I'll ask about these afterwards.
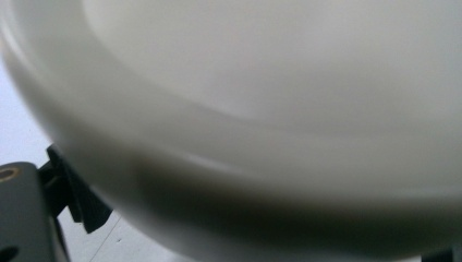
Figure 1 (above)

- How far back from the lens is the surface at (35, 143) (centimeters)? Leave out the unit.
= 18.8
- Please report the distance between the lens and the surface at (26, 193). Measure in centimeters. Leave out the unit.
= 6.1
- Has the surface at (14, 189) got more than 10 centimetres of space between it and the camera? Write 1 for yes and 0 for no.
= 0
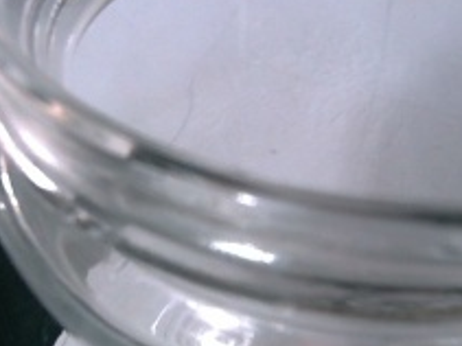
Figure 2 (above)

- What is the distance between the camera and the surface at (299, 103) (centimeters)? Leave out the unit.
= 23.6
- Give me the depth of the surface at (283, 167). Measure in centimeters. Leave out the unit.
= 21.6
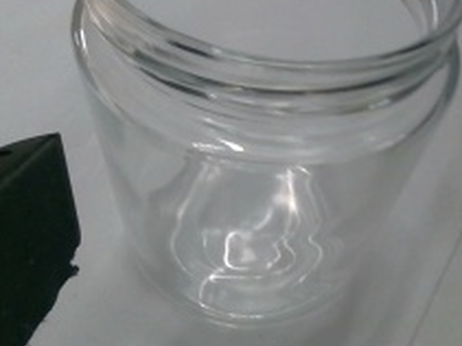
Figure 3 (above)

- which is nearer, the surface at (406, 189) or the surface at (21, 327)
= surface at (21, 327)
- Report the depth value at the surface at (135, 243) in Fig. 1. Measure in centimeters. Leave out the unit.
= 15.6
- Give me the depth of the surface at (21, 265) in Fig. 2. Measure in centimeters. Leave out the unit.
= 7.5
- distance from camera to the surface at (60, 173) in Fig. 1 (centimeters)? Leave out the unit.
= 7.2
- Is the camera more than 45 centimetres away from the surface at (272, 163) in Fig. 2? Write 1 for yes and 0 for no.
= 0
